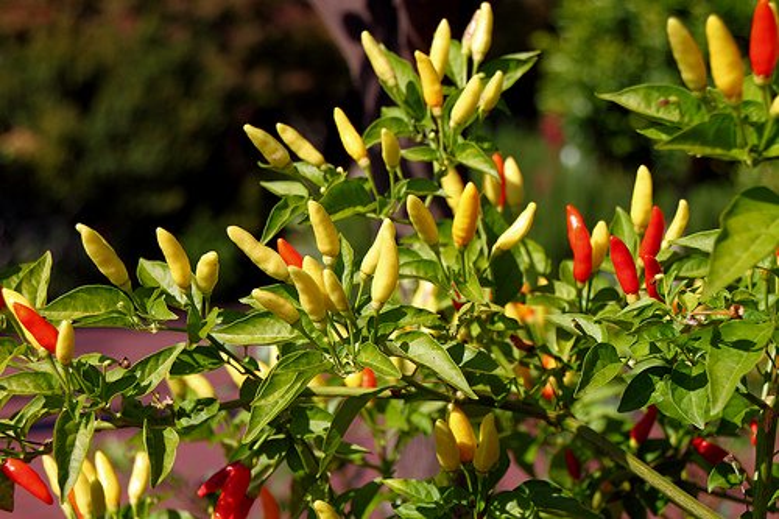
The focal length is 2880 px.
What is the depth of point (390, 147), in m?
1.35
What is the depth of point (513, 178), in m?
1.48
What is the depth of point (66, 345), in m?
1.24
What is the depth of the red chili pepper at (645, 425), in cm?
148.5
